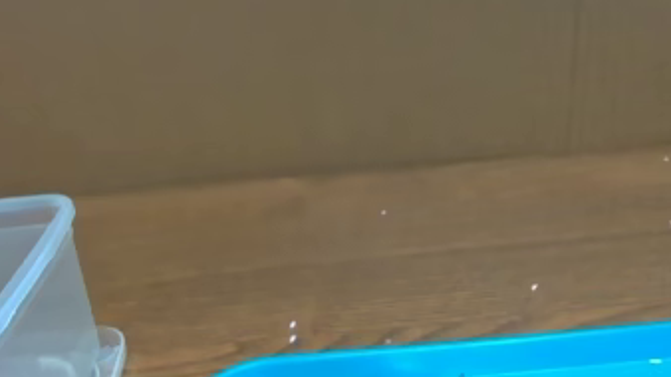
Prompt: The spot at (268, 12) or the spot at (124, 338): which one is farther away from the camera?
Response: The spot at (268, 12) is more distant.

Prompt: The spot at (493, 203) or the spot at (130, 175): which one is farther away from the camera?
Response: The spot at (130, 175) is more distant.

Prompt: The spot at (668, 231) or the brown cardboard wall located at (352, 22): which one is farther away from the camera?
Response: The brown cardboard wall located at (352, 22) is more distant.

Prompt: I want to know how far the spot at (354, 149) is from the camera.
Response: It's about 61 cm away.

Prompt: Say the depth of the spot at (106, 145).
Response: The spot at (106, 145) sits about 61 cm away.

